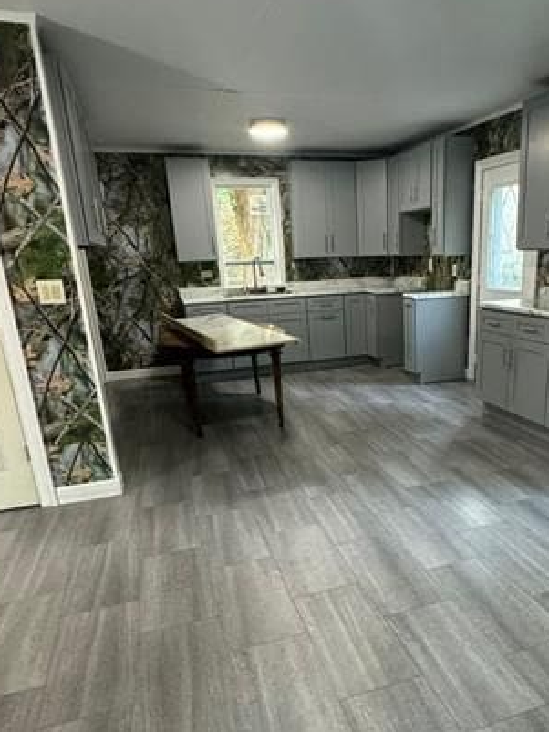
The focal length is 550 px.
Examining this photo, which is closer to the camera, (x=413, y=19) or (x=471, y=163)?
(x=413, y=19)

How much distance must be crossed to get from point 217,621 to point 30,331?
1965 millimetres

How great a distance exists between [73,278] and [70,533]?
1.40 m

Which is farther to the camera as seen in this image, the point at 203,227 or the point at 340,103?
the point at 203,227

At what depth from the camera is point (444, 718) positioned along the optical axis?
156cm

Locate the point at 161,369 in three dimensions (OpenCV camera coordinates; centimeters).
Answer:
(-134, 12, 723)

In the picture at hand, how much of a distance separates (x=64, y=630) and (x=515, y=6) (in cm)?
356

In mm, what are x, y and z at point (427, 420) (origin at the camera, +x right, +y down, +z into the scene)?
(1336, 493, 4587)

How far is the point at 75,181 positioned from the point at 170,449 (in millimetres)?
1917

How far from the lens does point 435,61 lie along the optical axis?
3.72 meters

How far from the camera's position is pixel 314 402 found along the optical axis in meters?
5.46

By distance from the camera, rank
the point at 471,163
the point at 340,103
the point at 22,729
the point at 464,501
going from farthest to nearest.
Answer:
the point at 471,163, the point at 340,103, the point at 464,501, the point at 22,729

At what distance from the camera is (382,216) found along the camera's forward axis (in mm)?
6793

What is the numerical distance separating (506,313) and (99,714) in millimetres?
3738

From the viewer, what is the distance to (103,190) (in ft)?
22.2

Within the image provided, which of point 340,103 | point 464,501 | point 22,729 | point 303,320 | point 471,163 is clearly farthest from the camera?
point 303,320

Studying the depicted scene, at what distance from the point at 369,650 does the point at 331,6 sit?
9.78 ft

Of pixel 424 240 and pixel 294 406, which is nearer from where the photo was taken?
pixel 294 406

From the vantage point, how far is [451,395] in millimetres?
5319

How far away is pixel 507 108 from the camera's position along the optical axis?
488 cm

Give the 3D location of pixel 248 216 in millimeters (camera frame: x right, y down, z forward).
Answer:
(-235, -1748, 7208)

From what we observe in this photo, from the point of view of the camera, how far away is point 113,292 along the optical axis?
6.92m

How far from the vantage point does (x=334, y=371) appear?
678cm
